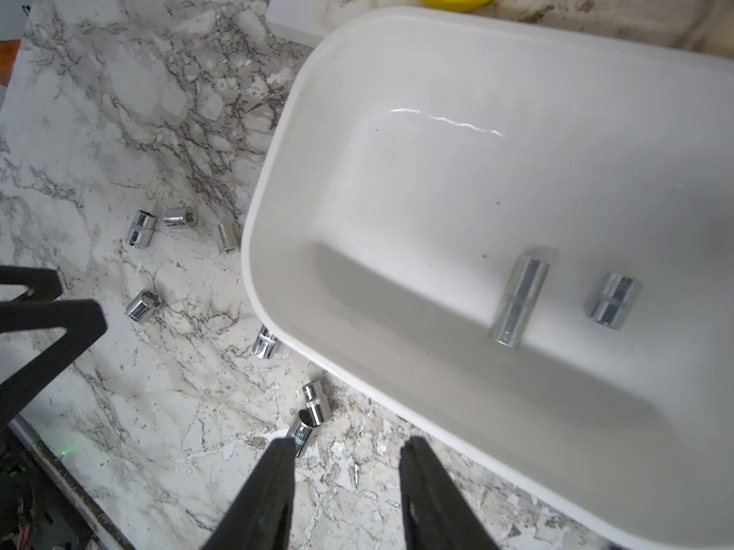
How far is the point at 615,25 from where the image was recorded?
0.179 m

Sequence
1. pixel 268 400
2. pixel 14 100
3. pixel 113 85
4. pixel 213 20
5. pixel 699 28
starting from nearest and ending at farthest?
pixel 699 28, pixel 268 400, pixel 213 20, pixel 113 85, pixel 14 100

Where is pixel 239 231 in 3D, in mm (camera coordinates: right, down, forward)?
(-102, -32, 249)

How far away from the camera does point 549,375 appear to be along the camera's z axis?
19.1 cm

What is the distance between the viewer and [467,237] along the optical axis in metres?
0.204

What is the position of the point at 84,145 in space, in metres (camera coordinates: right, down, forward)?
(-0.284, -0.121, 0.298)

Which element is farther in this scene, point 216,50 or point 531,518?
point 216,50

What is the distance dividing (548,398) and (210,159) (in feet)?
0.942

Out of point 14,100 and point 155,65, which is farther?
point 14,100

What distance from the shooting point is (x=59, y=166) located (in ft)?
1.004

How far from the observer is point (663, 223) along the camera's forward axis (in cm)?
17.9

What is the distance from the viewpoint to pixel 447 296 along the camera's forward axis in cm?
20.6

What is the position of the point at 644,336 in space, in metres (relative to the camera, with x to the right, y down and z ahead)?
(0.143, 0.030, 0.182)

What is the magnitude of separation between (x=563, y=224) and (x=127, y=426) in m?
0.373

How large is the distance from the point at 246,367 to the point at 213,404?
43 mm

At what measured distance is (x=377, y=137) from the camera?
0.722 ft

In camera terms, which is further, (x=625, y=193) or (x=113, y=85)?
(x=113, y=85)

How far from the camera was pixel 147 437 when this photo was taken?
0.269m

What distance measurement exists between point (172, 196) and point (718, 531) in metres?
0.359

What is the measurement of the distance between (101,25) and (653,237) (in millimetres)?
477

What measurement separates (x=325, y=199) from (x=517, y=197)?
12.2 centimetres

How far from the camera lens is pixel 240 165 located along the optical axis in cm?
25.0

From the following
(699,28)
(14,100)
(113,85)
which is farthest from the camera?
(14,100)
